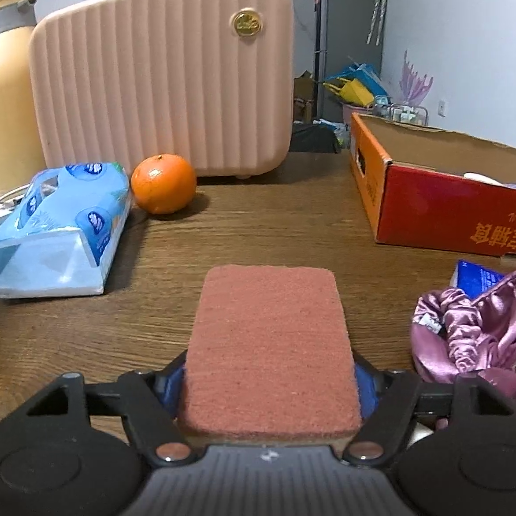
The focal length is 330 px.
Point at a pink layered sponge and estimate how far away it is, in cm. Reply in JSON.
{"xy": [269, 367], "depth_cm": 12.2}
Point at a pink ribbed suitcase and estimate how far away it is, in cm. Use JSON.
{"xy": [171, 67], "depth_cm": 27.0}
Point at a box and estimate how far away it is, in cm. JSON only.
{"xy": [408, 170], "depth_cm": 21.9}
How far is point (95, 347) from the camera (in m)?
0.173
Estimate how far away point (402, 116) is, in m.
1.618
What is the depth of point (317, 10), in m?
2.146
